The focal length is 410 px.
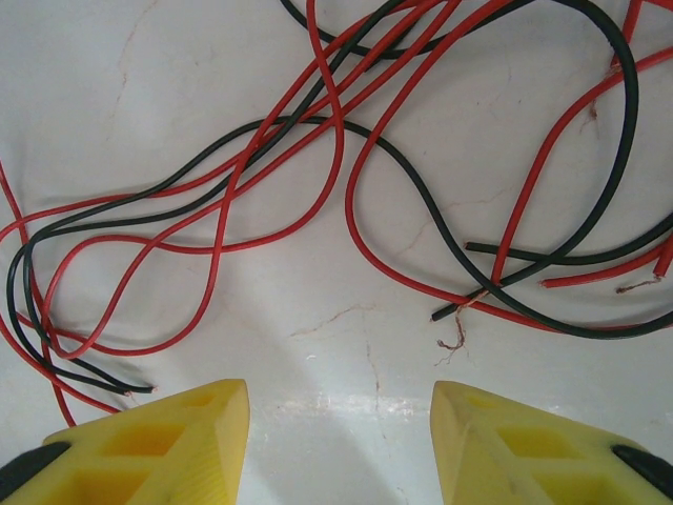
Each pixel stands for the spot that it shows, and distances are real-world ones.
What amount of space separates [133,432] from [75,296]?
7.81 inches

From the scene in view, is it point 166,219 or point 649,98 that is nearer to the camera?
point 649,98

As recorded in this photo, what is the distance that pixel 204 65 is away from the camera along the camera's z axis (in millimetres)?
186

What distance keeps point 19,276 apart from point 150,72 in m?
0.153

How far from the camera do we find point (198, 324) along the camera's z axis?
0.206m

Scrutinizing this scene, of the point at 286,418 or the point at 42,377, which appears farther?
the point at 42,377

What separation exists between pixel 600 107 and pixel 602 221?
38 millimetres

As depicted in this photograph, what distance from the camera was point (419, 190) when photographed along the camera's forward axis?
0.158 metres

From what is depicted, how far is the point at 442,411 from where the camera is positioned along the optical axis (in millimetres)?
85

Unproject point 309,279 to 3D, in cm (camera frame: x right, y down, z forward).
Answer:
(-1.1, 1.2, 18.2)

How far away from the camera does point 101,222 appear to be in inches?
8.59

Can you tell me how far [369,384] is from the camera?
17.9cm

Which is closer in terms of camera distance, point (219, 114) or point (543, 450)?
point (543, 450)

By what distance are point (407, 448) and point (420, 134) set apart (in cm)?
13.1

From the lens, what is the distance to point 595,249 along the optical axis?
143mm

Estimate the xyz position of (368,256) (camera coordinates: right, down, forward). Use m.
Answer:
(0.014, 0.001, 0.167)

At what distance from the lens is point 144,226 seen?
8.27 inches
